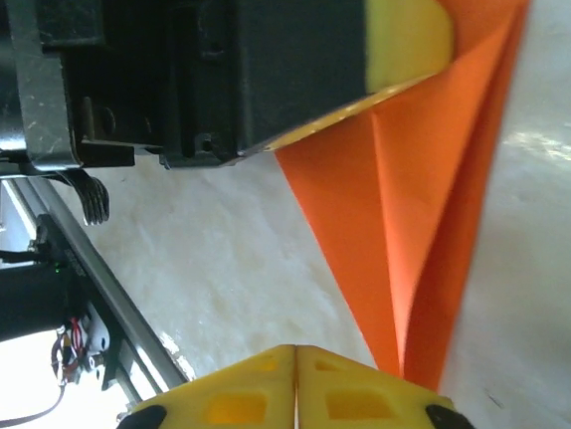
**distance camera pixel (292,228)
(in cm) Digits only.**
17.2

**distance camera pixel (329,14)
(in cm) Digits only.**
9.3

**distance camera pixel (484,109)
(in cm) Digits only.**
11.4

**distance camera pixel (328,181)
(in cm) Digits only.**
15.7

**distance camera pixel (95,51)
(in cm) Digits only.**
7.7

